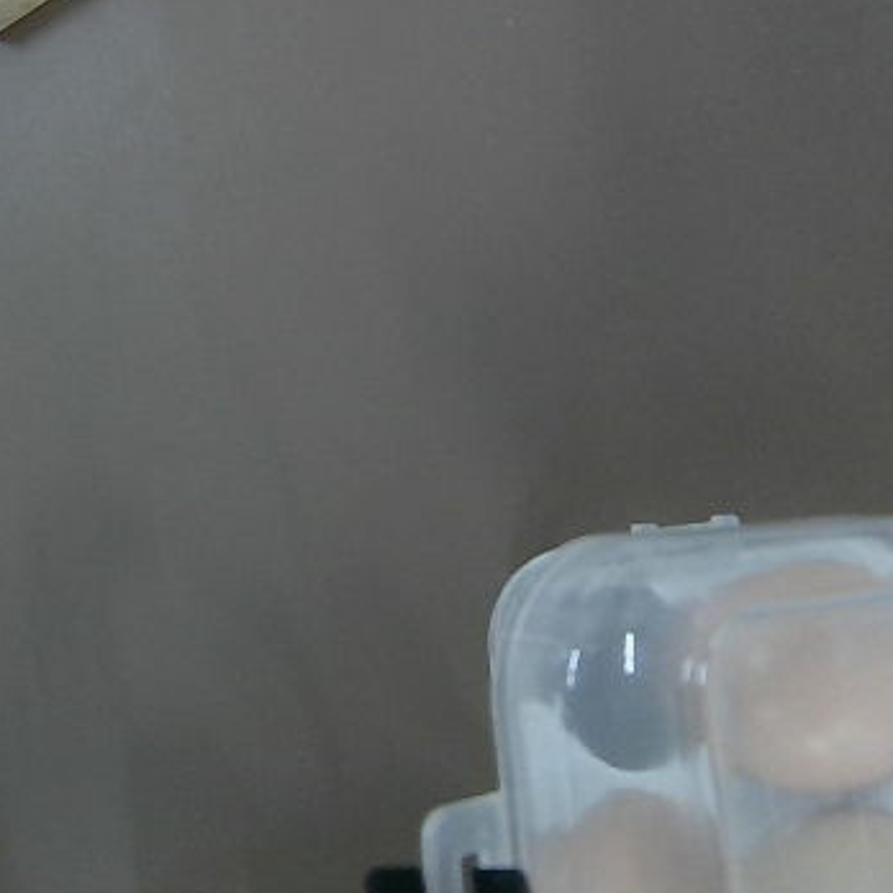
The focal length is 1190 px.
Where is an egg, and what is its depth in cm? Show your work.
Location: (819, 694)
Edge pixels: (802, 566), (835, 792)
Size in pixels = sqrt((835 - 802)**2 + (792 - 566)**2) = 228 px
True size ~ 4.1 cm
Depth = focal length * true size / size in pixels = 1190 * 4.1 / 228 = 21.4 cm
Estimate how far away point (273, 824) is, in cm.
36.3
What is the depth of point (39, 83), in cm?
45.9
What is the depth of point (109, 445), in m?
0.420
